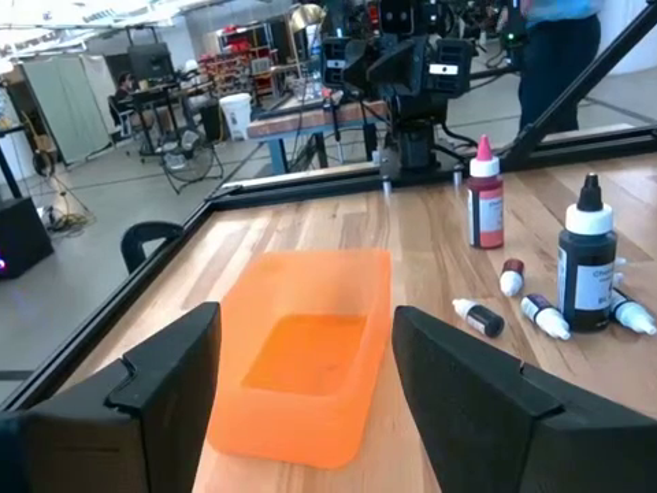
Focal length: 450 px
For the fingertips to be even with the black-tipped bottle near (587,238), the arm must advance 0.198 meters.
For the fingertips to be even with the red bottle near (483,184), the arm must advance 0.355 meters.
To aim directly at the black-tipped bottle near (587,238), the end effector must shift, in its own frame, down.
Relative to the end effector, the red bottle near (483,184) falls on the right.
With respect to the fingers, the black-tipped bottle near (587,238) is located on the right.
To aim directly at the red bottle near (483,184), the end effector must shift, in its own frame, down.
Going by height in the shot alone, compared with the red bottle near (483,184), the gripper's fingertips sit lower.
